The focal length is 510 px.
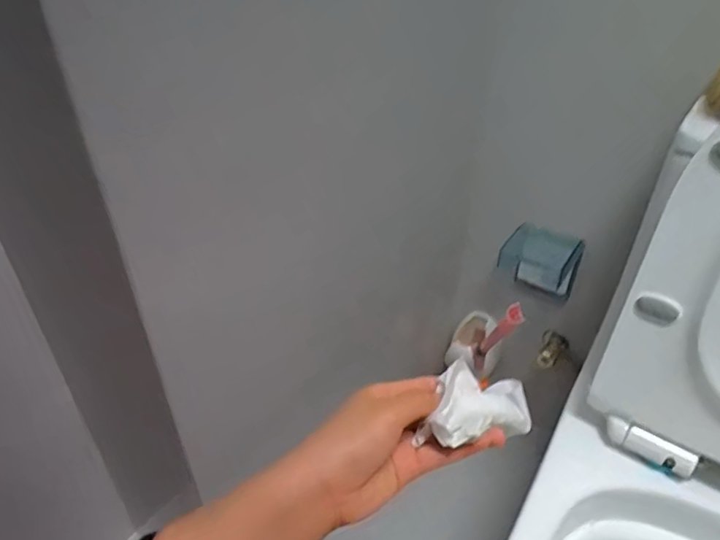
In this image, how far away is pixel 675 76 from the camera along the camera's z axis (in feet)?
2.024

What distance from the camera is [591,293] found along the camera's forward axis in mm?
862

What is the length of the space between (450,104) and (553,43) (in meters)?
0.132

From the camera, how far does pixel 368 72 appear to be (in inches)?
13.86

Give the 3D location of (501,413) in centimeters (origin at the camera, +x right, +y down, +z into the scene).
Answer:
(9.8, 9.9, 35.5)

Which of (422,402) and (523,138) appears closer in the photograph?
(422,402)

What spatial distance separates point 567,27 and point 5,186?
1.850 ft

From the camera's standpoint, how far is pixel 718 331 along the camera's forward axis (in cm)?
49.4

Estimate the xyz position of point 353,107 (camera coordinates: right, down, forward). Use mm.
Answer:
(-5, -119, 378)

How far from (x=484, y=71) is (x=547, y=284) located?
503 millimetres

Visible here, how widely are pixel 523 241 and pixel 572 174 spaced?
123 mm

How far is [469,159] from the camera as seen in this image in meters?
0.560

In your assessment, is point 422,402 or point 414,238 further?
point 414,238

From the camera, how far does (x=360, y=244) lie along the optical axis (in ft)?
1.898

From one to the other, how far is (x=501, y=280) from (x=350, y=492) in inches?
26.26

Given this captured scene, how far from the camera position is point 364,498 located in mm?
314

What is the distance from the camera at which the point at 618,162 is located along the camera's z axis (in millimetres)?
690

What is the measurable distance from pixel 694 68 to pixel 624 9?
0.161m

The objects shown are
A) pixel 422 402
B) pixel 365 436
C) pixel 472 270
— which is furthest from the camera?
pixel 472 270

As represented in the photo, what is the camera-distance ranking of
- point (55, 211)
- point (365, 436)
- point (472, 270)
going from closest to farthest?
1. point (365, 436)
2. point (55, 211)
3. point (472, 270)

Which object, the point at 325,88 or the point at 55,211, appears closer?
the point at 325,88

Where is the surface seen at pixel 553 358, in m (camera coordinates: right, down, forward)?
(0.344, 0.158, 0.913)

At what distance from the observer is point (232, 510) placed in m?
0.294
